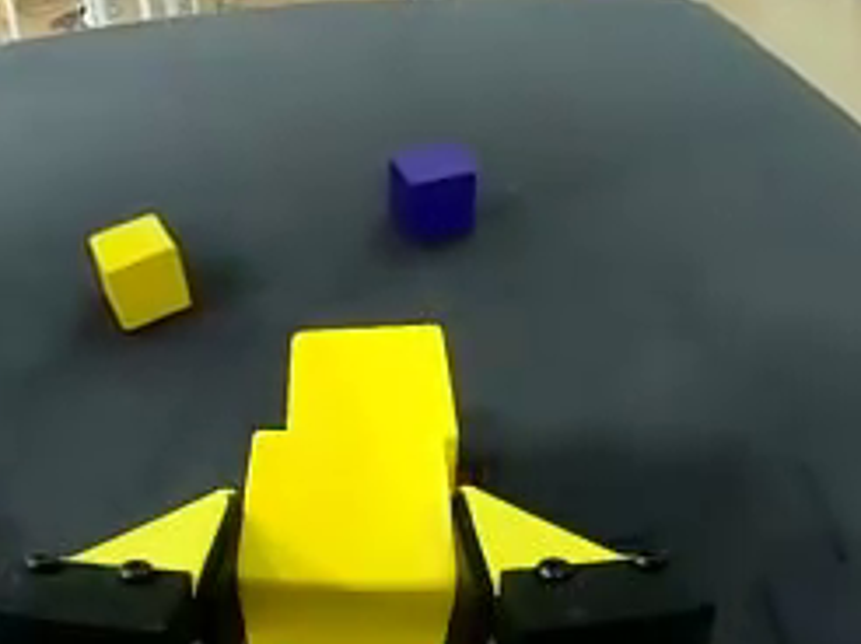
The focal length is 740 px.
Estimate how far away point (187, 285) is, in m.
0.309
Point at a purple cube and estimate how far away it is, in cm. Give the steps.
Pixel: (428, 190)
Endpoints: (390, 196), (477, 196)
Size in the image = 477 - 390 = 87 px
Real size ~ 3.8 cm
Distance = focal length * real size / size in the image = 740 * 3.8 / 87 = 32.3 cm
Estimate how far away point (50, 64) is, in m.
0.557
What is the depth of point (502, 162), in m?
0.381
